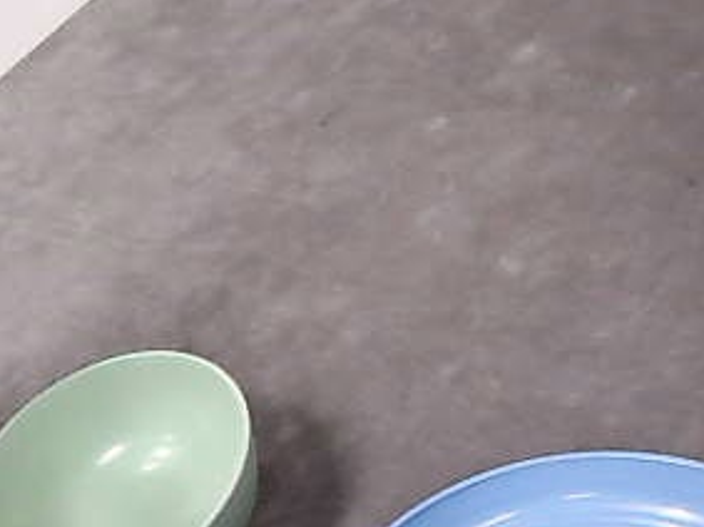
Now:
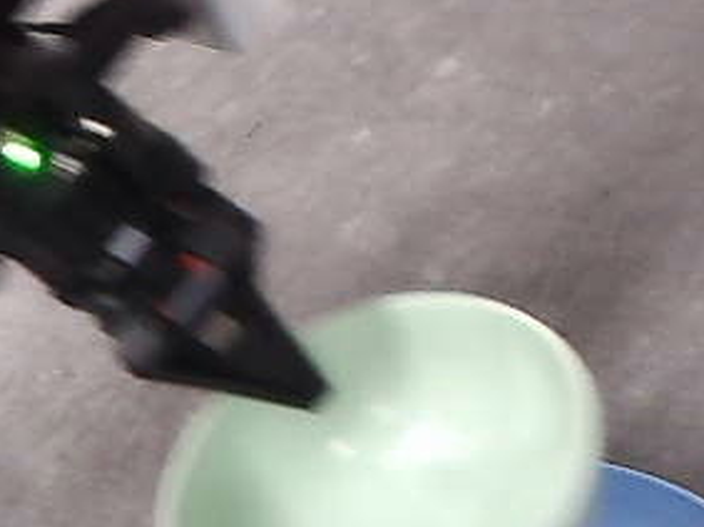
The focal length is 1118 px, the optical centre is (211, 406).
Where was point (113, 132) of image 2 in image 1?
moved
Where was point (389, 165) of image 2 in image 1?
[465, 153]
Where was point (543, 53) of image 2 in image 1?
[626, 38]
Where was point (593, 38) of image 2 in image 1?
[678, 22]
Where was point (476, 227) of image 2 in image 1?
[555, 217]
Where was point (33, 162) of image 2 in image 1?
moved
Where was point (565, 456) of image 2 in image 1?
moved
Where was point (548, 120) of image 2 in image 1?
[631, 107]
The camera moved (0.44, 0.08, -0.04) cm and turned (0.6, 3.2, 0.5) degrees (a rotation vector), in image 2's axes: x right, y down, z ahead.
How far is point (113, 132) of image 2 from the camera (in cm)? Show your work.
Same point in image 1: it moved, so can't triangulate
Depth by eye ~ 31.9 cm
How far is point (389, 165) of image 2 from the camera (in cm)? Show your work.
Same point in image 1: (465, 153)
Lens distortion: small
Without the rotation = (465, 153) rotated by (-0.6, -3.2, -0.5) degrees = (397, 166)
Parallax in x = 397 - 389 = 8 px, too small to triangulate
Depth by eye ~ 62.2 cm
